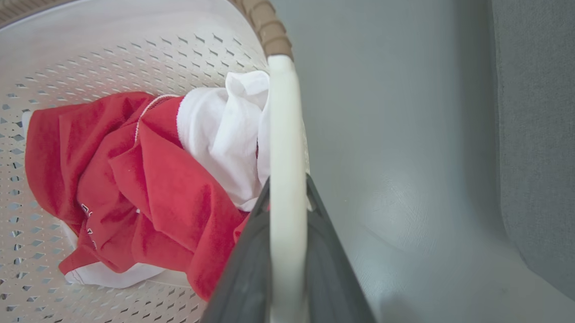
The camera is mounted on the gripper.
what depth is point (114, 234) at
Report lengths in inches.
The depth is 7.8 inches.
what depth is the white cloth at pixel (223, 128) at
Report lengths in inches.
The depth is 6.4 inches.
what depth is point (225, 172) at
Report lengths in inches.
The depth is 6.7 inches.
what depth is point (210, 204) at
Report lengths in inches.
The depth is 6.5 inches.
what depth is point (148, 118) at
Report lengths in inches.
The depth is 7.0 inches.
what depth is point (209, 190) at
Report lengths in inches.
The depth is 6.5 inches.
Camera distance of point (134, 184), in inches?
Roughly 7.1 inches from the viewpoint.
